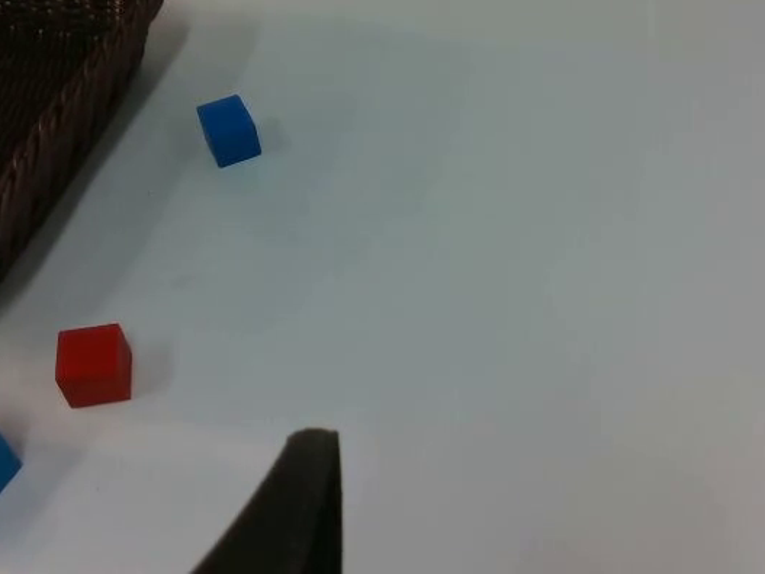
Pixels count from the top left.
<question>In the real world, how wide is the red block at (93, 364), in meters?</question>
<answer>That'd be about 0.036 meters.</answer>
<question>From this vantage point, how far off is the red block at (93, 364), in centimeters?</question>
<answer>About 42.4 centimeters.</answer>
